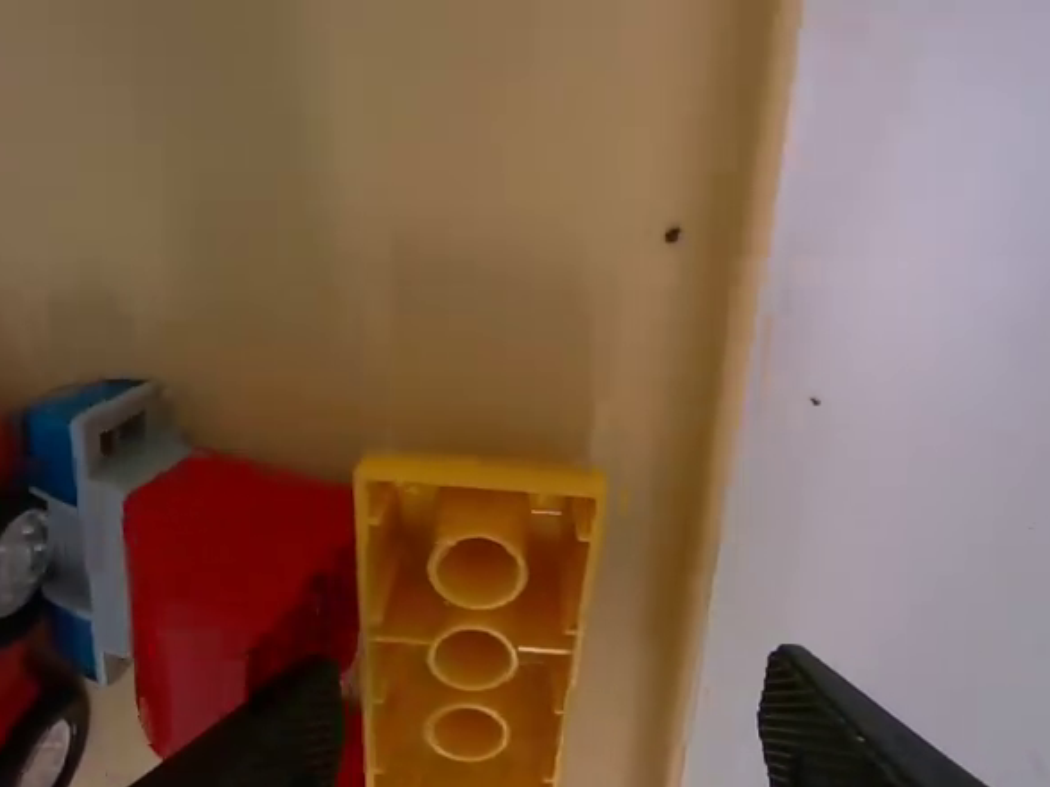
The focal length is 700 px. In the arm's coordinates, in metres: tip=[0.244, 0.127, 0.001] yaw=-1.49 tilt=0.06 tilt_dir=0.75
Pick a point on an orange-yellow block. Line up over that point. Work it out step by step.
Orange-yellow block: at (473, 655)
Where the gripper would land: (555, 648)
Error right in the image ≈ -0.012 m
Error up in the image ≈ -0.004 m
Image right, in the arm's axes = (cos(yaw), sin(yaw)) = (cos(-1.49), sin(-1.49)) = (0.081, -0.997)
Image up, in the arm's axes = (-sin(yaw), cos(yaw)) = (0.997, 0.081)
Move = error right * image right + error up * image up = -0.012 * (0.081, -0.997) + (-0.004) * (0.997, 0.081) = (-0.005, 0.012) m
New position = tip + move = (0.244, 0.127) + (-0.005, 0.012) = (0.239, 0.139) m
Length of the move = sqrt((-0.005)^2 + 0.012^2) = 0.013 m
Lined up before moving (within 0.02 m)? 0.013 < 0.02, so yes
